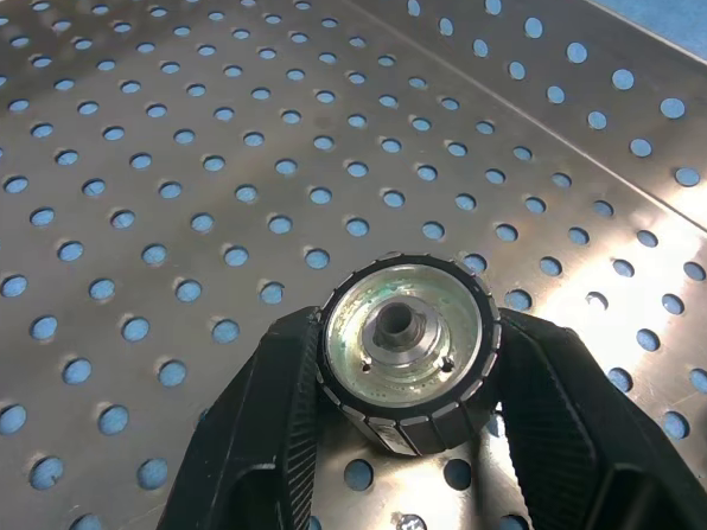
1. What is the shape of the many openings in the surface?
The openings are round.
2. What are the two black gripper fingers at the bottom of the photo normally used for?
They are normally used for grasping and holding objects.
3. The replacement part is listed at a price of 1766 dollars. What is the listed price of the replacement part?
The listed price is 1766 dollars.
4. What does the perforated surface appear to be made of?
Shiny metal
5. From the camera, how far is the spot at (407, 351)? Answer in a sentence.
I'd say 8.6 cm.
